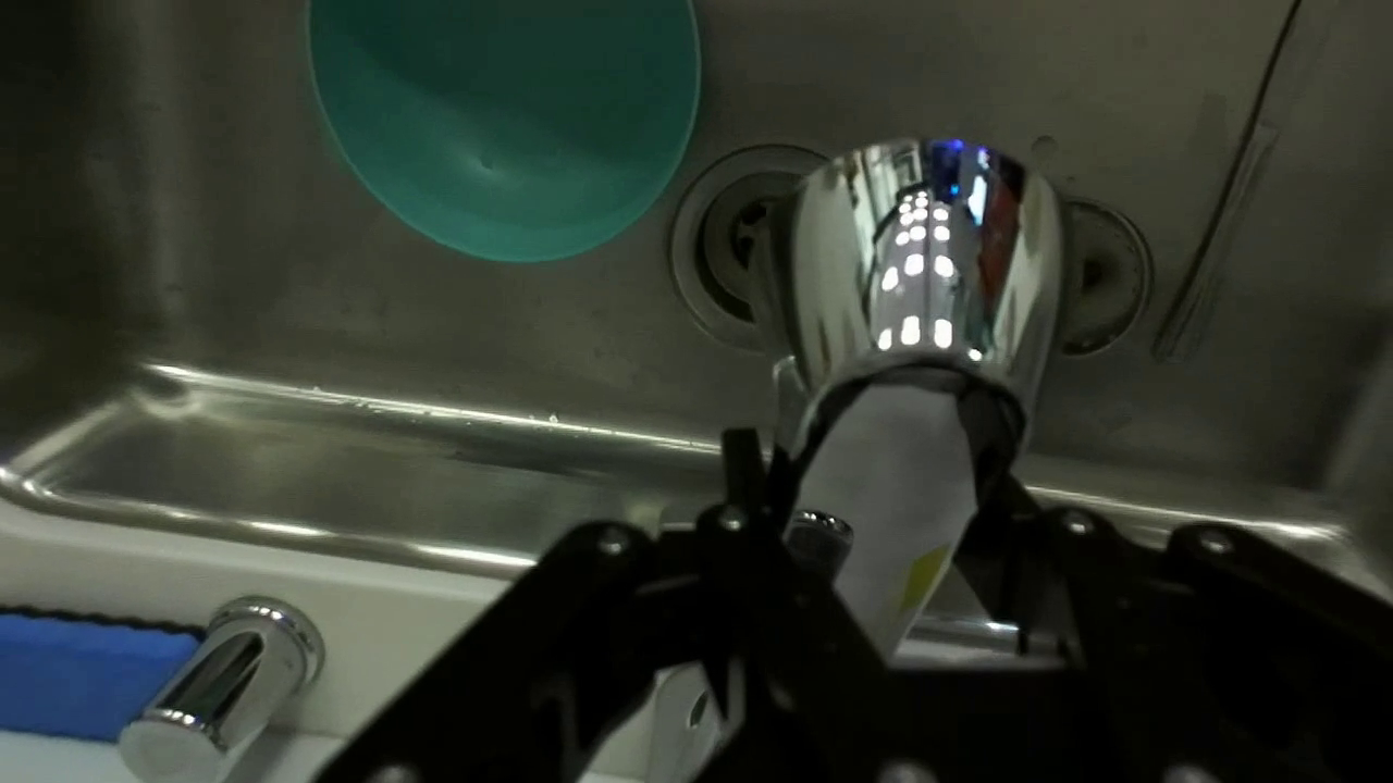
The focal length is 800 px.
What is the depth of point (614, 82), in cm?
39.7
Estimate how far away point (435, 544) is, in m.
0.37
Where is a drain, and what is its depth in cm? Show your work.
Pixel: (752, 177)
Opposite edges: (701, 326), (766, 145)
Apparent size = sqrt((766 - 701)^2 + (326 - 145)^2) = 192 px
Real size ≈ 10.5 cm
Depth = focal length * real size / apparent size = 800 * 10.5 / 192 = 43.8 cm
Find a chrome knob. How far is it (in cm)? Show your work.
Pixel: (254, 665)
Opposite edges: (185, 663), (259, 732)
Apparent size = sqrt((259 - 185)^2 + (732 - 663)^2) = 101 px
Real size ≈ 4.3 cm
Depth = focal length * real size / apparent size = 800 * 4.3 / 101 = 34.1 cm
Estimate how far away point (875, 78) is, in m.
0.41
